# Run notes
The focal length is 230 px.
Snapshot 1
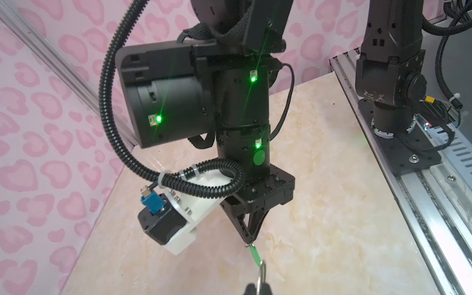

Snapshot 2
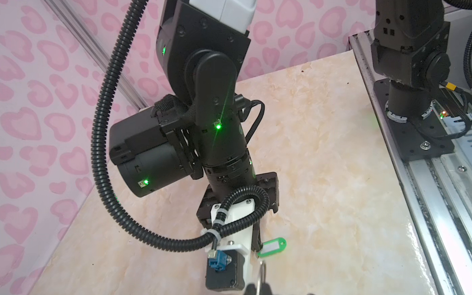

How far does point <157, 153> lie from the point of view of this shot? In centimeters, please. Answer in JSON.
{"value_cm": 22.4}
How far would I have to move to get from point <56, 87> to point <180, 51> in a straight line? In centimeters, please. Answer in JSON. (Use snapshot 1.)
{"value_cm": 71.4}
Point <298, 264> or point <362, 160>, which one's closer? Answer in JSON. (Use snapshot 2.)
{"value": "point <298, 264>"}
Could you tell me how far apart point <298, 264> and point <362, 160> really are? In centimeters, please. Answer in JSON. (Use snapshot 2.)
{"value_cm": 19.7}
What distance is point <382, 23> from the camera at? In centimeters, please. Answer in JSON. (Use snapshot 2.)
{"value_cm": 28.3}
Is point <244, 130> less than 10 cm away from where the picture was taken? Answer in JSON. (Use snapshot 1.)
{"value": false}
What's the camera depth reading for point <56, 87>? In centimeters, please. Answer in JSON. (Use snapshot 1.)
{"value_cm": 70.6}
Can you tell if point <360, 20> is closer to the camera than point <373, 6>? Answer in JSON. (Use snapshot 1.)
{"value": false}
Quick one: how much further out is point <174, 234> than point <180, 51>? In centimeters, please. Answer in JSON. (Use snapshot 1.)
{"value_cm": 3.5}
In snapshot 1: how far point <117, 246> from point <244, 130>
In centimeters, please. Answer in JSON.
{"value_cm": 48.8}
